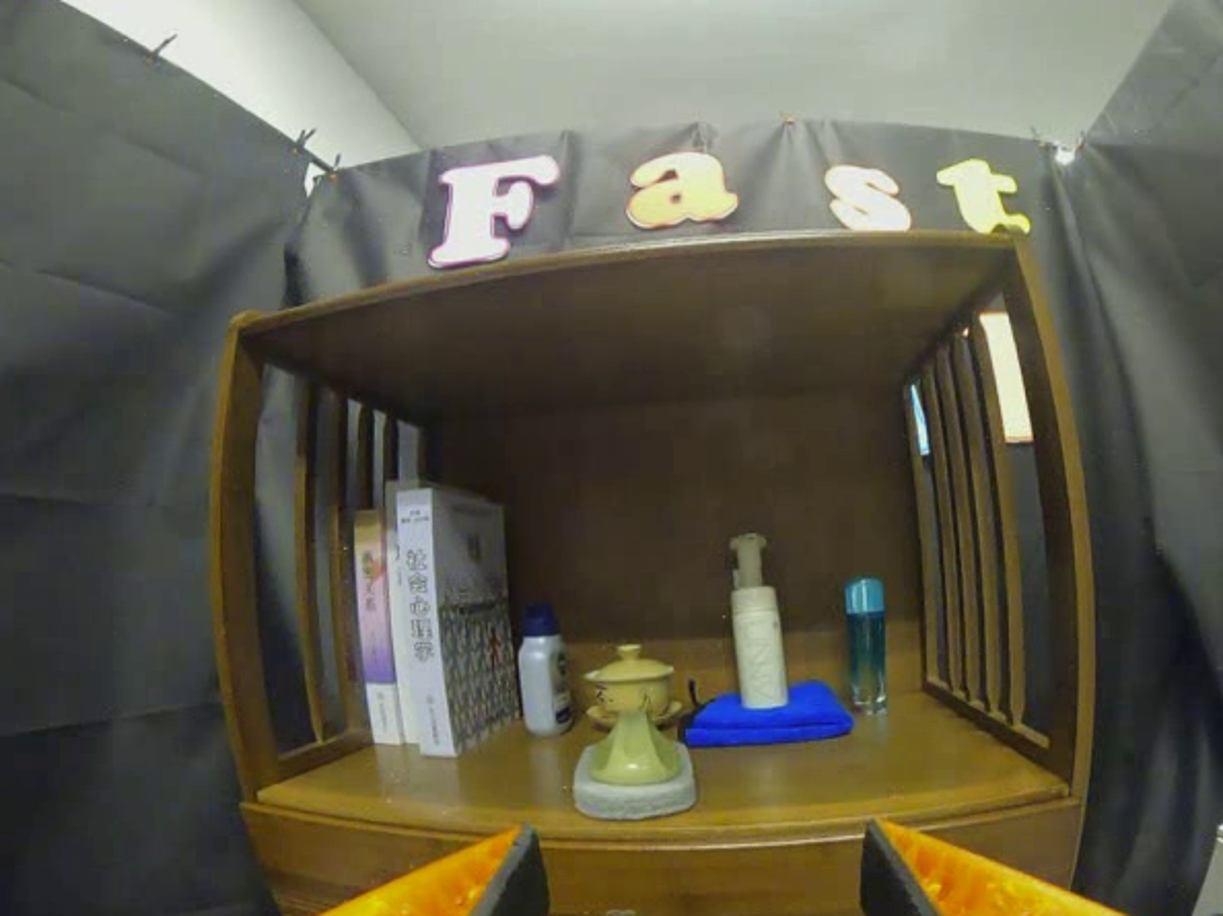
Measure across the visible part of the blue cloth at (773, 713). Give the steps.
Actual size ≈ 12.1 cm
Edges: (693, 721), (840, 708)
Size in pixels = √((840 - 693)² + (721 - 708)²) = 148 px
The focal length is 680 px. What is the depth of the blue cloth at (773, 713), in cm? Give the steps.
Depth = focal length · actual size / size in pixels = 680 · 12.1 / 148 = 55.6 cm
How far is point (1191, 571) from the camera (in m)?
0.917
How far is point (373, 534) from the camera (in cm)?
53.8
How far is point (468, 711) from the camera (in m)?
0.531
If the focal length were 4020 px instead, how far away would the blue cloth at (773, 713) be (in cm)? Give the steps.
Depth = focal length · actual size / size in pixels = 4020 · 12.1 / 148 = 328.7 cm
